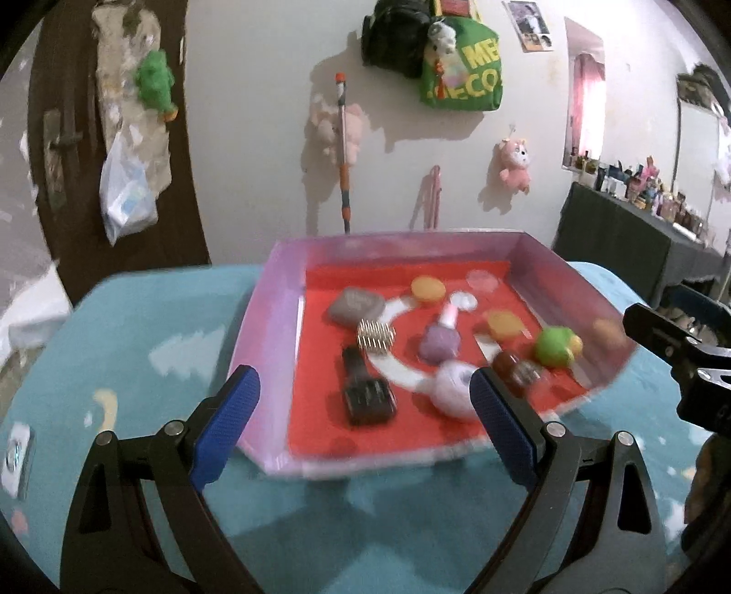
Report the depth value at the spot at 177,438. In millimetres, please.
Somewhere near 61 millimetres.
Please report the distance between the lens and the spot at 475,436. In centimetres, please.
Depth: 17 centimetres.
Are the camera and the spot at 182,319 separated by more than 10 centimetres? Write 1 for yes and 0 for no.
1
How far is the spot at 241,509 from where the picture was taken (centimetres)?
Depth: 13 centimetres.
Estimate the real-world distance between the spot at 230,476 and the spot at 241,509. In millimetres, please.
It comes to 26 millimetres.
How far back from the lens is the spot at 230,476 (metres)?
It's roughly 0.15 metres from the lens.
